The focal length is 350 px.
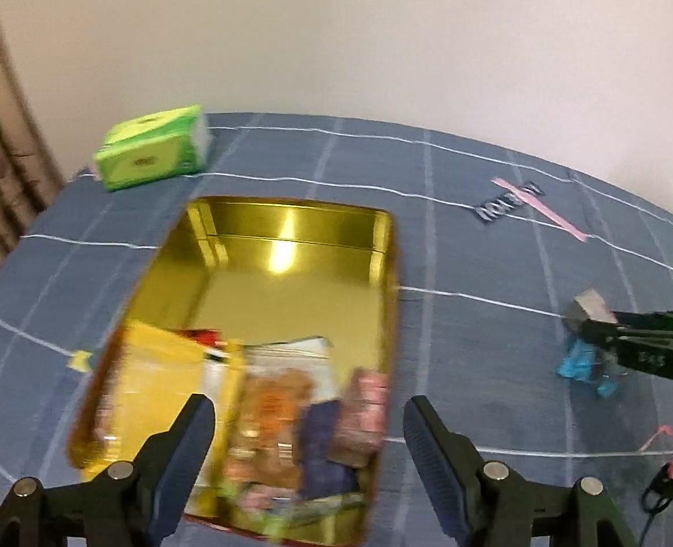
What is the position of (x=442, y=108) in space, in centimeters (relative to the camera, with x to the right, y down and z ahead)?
(15.3, -23.6, 44.9)

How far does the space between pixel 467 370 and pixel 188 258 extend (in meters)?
0.245

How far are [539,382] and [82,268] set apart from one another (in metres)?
0.431

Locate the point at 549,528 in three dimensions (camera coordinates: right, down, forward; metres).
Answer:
(0.053, 0.058, 0.056)

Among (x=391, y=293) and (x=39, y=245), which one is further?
(x=39, y=245)

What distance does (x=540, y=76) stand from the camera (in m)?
0.371

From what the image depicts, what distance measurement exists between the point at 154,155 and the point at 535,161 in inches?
20.34

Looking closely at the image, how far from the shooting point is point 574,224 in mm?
356

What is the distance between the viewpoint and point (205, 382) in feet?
0.589

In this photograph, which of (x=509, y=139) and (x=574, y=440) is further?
(x=509, y=139)

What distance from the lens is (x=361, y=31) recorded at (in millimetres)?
393

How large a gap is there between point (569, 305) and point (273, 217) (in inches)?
11.17

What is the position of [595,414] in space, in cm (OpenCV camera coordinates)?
(21.2, 10.5, 21.0)

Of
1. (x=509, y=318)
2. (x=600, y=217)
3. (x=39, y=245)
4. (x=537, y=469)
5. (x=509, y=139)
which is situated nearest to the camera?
(x=537, y=469)

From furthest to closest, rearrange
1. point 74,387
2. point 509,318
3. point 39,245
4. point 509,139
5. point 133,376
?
point 509,139
point 39,245
point 509,318
point 74,387
point 133,376

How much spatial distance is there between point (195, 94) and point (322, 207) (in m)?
0.390

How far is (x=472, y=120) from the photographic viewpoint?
44.9cm

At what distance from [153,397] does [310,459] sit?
9.4 cm

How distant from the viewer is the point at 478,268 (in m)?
0.302

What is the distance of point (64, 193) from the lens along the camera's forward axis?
39.2cm

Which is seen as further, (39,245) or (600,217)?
(600,217)

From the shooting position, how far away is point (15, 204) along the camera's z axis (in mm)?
563

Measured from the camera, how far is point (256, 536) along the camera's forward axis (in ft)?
0.427
